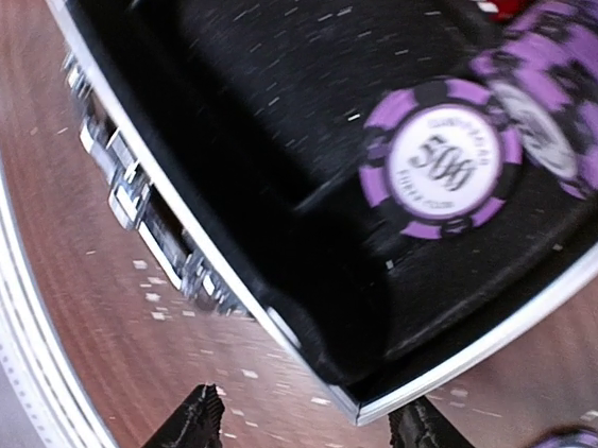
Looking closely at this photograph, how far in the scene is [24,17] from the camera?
164mm

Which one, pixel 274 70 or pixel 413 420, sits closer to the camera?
pixel 413 420

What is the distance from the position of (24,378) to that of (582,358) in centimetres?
34.4

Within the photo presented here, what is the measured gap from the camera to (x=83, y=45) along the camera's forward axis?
0.089 metres

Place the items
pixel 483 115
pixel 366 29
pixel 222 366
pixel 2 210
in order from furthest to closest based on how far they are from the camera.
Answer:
pixel 2 210 → pixel 222 366 → pixel 366 29 → pixel 483 115

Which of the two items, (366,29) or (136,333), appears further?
(136,333)

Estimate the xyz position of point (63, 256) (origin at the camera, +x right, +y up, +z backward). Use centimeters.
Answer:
(-12.7, -1.9, -16.6)

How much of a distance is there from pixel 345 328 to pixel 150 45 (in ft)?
0.351

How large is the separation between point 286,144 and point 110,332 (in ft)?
0.430

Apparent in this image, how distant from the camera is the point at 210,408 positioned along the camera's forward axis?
3.39 inches

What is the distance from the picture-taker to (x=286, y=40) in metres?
0.102

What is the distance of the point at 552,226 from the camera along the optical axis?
63 mm

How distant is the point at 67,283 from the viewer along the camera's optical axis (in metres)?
0.168

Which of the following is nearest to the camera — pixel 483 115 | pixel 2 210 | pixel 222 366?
pixel 483 115

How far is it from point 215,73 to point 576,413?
0.175 m

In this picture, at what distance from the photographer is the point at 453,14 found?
3.18 inches

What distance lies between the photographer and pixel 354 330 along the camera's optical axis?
0.084m

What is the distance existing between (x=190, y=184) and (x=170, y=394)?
0.385 feet

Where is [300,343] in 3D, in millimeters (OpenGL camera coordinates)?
(0, -27, -79)

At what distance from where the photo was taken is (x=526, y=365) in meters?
0.095

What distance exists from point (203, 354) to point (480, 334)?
0.109 m

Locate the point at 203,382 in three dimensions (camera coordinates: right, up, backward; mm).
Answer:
(-41, -68, -141)

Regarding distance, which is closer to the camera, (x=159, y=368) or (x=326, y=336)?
(x=326, y=336)
